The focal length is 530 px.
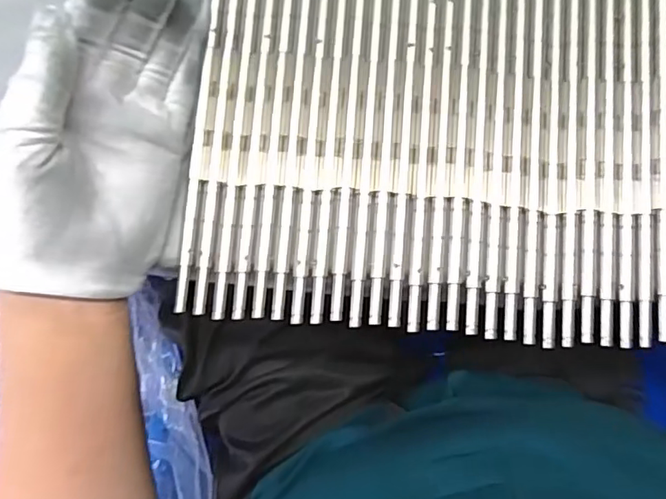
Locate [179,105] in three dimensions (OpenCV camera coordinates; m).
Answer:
(-0.080, -0.077, 0.287)

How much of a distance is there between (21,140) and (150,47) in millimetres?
79

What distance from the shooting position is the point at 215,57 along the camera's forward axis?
0.294m

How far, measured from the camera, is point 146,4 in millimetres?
251

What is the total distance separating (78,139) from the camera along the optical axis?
0.257 meters

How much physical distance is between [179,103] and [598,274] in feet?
0.780

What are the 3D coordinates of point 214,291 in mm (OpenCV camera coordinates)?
(-60, 21, 286)

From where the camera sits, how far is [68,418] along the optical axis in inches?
11.04

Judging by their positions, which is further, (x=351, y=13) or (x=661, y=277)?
(x=351, y=13)

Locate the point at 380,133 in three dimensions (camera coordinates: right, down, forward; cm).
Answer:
(2.6, -6.3, 28.3)

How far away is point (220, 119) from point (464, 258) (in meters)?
0.150

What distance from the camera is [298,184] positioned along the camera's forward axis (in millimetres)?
286

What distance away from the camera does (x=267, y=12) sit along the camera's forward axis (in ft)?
0.965

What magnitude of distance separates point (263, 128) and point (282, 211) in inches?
1.82

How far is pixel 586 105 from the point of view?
273 millimetres

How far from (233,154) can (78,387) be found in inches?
5.41

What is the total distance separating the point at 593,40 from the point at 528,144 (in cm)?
7.2

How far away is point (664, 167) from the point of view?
0.267m

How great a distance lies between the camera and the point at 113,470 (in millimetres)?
292
